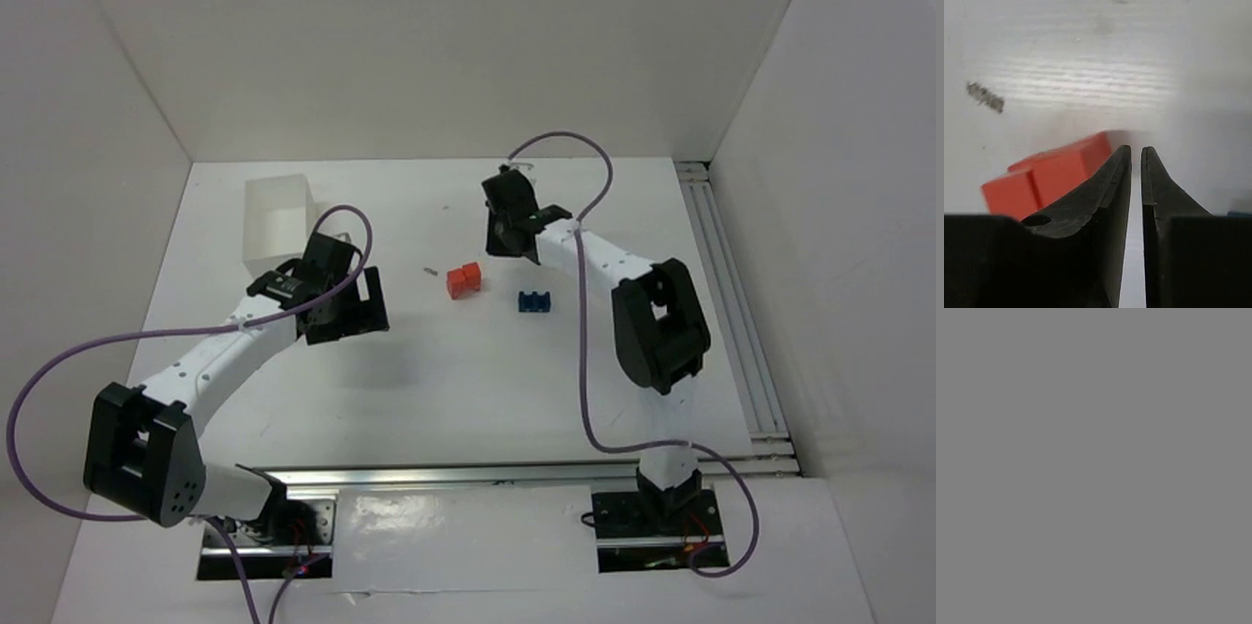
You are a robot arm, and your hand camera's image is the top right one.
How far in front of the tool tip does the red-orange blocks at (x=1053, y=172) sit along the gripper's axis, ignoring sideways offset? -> 1.5 centimetres more.
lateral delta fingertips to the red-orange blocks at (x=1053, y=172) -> About 4.4 centimetres to the left.
